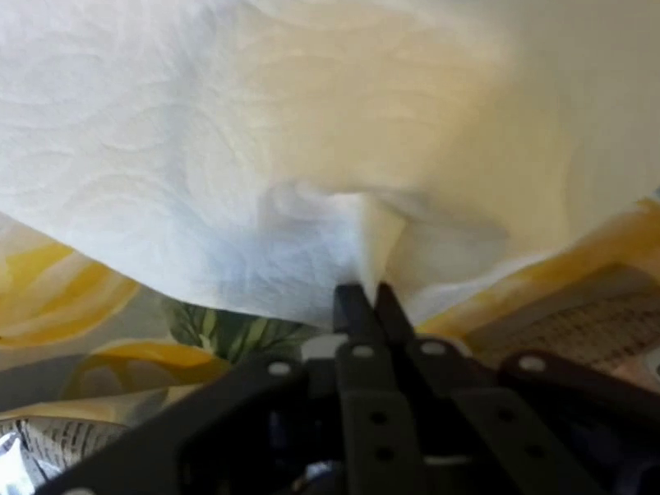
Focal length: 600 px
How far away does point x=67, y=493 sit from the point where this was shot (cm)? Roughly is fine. 8 cm
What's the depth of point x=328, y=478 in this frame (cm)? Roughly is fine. 9 cm
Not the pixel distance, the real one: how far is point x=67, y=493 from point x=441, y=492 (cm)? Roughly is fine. 5 cm
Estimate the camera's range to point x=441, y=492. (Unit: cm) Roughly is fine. 9 cm
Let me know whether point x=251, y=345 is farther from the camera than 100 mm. yes
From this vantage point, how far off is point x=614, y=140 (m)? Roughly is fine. 0.18 m
